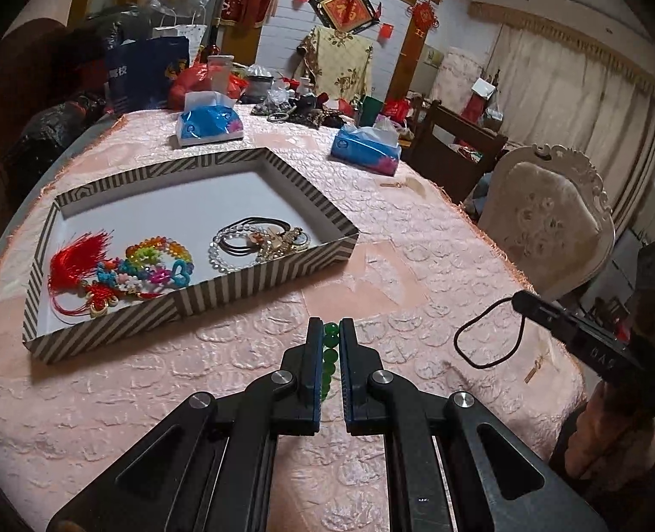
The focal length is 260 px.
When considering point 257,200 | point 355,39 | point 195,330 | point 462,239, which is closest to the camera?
point 195,330

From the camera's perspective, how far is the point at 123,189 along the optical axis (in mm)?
263

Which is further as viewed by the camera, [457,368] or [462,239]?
[462,239]

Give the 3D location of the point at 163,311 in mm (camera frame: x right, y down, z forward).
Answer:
(-122, 34, 167)

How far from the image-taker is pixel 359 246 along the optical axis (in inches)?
11.93

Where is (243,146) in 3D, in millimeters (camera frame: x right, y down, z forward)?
(-161, -228, 449)

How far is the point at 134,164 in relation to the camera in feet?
1.114

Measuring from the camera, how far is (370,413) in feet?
0.221

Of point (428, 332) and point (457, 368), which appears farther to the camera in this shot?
point (428, 332)

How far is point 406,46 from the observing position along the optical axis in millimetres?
2451

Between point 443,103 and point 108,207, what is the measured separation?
3.899 metres

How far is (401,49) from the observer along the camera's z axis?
8.093 feet

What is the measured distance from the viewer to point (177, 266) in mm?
205

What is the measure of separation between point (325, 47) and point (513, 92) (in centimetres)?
244.8

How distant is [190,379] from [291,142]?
49.1 centimetres

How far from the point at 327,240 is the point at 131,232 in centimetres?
22.6

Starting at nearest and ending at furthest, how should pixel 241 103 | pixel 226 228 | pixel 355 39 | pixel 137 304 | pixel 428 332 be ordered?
pixel 137 304
pixel 428 332
pixel 226 228
pixel 241 103
pixel 355 39

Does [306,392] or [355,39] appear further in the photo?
[355,39]

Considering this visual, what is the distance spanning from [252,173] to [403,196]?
0.255 metres

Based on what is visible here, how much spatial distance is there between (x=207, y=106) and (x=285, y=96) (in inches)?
12.48

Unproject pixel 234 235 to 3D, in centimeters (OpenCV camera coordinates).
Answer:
(-9.9, -3.2, 26.8)

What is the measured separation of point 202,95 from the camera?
39.5cm

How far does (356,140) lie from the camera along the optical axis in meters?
0.464
